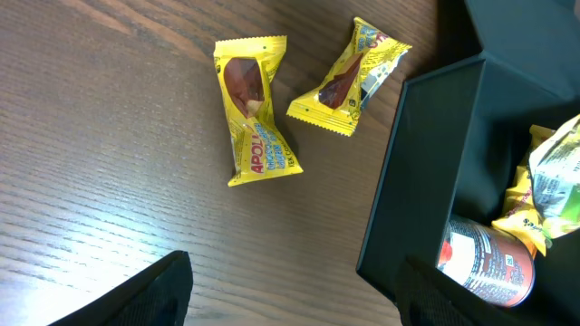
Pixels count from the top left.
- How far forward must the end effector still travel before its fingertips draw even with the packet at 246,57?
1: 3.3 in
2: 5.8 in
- 2: 5.8 in
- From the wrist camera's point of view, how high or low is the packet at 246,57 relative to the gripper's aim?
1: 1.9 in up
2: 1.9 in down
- 1: 1.9 in up
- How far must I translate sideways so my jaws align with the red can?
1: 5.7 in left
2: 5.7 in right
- 2: 5.7 in right
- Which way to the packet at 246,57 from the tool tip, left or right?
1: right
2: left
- 2: left
